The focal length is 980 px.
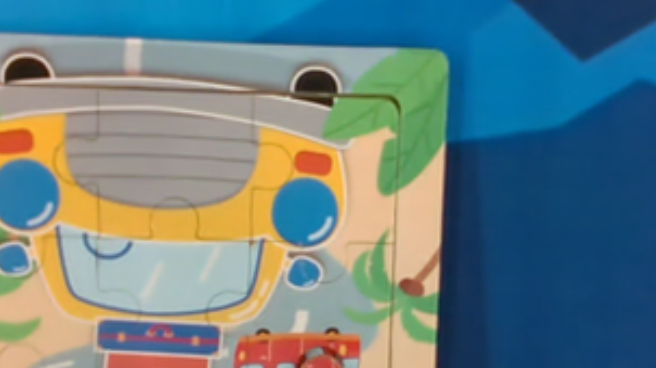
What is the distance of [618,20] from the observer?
275 mm

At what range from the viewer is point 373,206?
27.0cm

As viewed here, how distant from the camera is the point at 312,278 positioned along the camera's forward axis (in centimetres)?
27.1

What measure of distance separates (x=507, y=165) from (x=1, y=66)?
140 mm

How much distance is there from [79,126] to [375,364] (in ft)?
0.34

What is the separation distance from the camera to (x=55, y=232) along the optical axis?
0.867 ft

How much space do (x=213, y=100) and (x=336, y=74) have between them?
0.03 metres

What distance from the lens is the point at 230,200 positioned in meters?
0.27

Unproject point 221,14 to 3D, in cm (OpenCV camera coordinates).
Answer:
(-2.9, -4.6, 26.6)

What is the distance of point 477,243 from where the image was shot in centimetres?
27.8

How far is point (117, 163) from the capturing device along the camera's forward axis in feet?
0.87

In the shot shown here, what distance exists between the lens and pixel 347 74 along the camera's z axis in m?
0.27

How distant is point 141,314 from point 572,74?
0.14 metres

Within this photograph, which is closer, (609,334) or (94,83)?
(94,83)

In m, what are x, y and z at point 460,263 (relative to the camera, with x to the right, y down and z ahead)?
(0.038, 0.023, 0.278)

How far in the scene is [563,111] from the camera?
0.28 metres

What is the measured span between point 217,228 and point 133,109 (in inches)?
1.54

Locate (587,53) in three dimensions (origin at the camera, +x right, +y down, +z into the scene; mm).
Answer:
(73, -36, 276)
